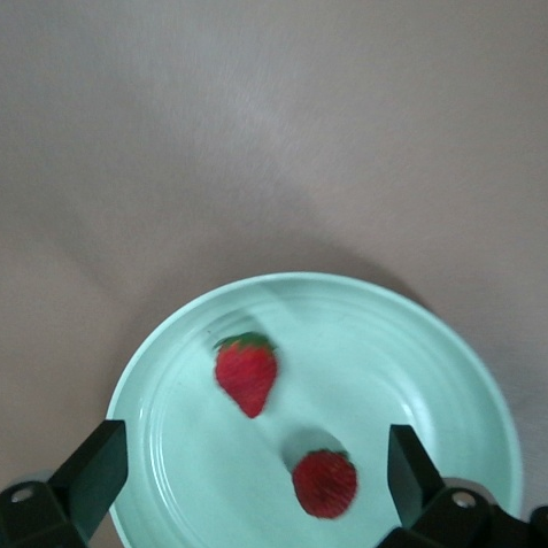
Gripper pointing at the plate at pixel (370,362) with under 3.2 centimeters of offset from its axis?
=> no
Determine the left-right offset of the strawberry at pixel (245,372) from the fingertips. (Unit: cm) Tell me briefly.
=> Roughly 1.0 centimeters left for the strawberry at pixel (245,372).
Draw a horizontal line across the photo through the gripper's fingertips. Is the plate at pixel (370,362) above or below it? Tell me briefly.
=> In the photo, the plate at pixel (370,362) is above the gripper's fingertips.
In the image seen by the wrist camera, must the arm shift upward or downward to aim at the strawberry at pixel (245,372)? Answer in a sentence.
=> Shift up.
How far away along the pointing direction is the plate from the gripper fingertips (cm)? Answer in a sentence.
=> I'd say 5.8 centimeters.
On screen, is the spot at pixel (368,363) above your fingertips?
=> Yes.
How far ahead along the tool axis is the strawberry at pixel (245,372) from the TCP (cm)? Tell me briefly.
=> About 5.4 centimeters along the axis.
